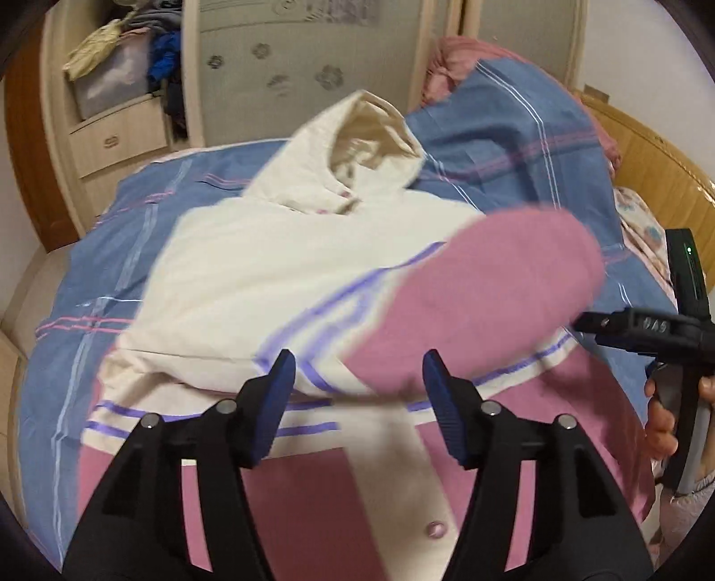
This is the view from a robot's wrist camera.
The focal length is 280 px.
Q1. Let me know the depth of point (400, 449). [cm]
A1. I'd estimate 17.4 cm.

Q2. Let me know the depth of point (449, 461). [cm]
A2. I'd estimate 16.8 cm.

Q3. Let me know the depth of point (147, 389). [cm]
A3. I'd estimate 16.7 cm.

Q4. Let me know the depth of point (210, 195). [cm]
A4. I'd estimate 41.1 cm.

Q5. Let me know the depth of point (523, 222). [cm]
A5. I'd estimate 18.9 cm.

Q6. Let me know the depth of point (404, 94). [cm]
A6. I'd estimate 82.8 cm.

